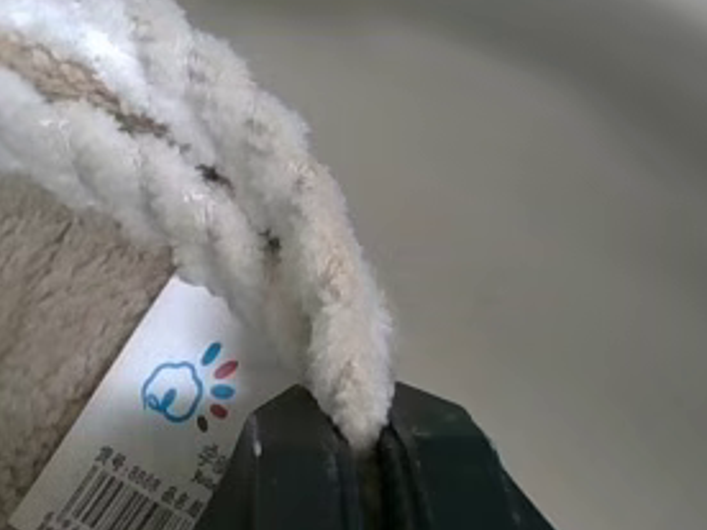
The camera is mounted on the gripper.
**Question:** Guess how far pixel [272, 305] is from the lens. (in mm) Digits only.
**Answer:** 89

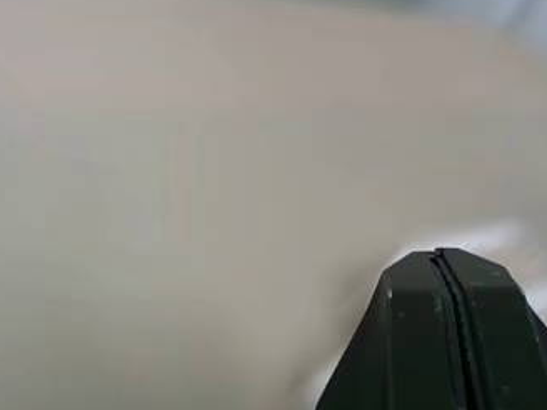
**Question:** Guess how far pixel [436, 372] is from the lens. (in mm) Digits only.
**Answer:** 64

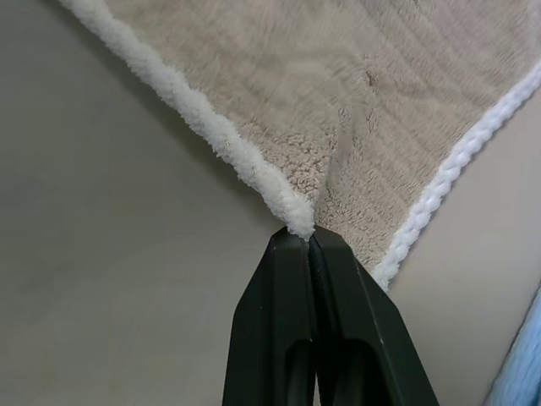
**Question:** Guess how far pixel [302, 89] is from the lens. (in mm) Digits only.
**Answer:** 107

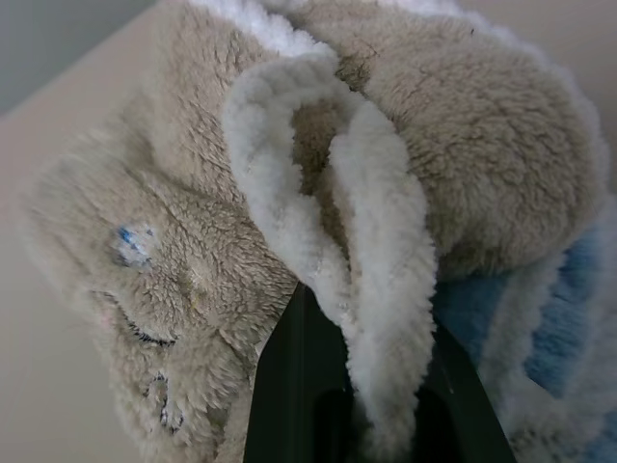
**Question:** Guess how far pixel [180, 251] is from the lens. (in mm) Digits only.
**Answer:** 93

